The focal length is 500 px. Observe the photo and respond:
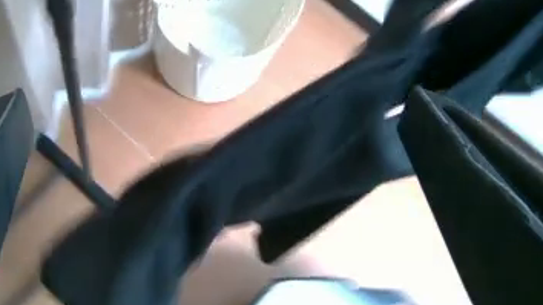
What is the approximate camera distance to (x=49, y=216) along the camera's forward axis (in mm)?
1216

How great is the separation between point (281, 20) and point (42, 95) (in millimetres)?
669

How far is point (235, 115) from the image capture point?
4.807 ft

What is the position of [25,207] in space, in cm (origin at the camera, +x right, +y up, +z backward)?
(-62.4, -14.2, -120.0)

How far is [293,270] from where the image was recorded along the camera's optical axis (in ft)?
4.43

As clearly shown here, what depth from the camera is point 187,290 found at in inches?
49.46

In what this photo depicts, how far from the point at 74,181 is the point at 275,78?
67.2 cm

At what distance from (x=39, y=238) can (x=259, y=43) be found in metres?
0.83

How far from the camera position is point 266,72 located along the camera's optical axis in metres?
1.55

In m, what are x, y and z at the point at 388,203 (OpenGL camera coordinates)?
(0.320, -0.139, -1.501)

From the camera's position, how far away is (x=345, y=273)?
139.0 cm

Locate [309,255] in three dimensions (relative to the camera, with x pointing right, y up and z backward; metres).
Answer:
(0.092, -0.270, -1.381)

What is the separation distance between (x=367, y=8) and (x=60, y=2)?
1270 millimetres

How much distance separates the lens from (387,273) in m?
1.42

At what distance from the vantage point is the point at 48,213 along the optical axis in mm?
1218

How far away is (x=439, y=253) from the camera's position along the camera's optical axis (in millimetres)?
1485

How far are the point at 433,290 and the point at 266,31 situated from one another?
2.761 ft

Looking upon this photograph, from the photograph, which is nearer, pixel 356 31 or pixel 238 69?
pixel 238 69

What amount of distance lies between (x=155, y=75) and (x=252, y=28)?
326mm
